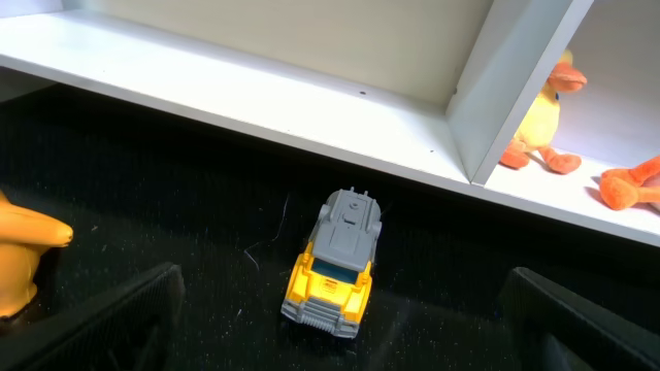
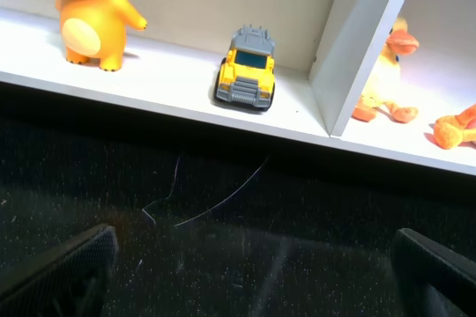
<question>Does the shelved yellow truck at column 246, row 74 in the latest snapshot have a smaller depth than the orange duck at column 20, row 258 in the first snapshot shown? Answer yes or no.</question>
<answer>No.</answer>
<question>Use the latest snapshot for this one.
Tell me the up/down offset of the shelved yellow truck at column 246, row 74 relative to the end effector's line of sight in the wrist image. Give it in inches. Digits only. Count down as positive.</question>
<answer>-0.9</answer>
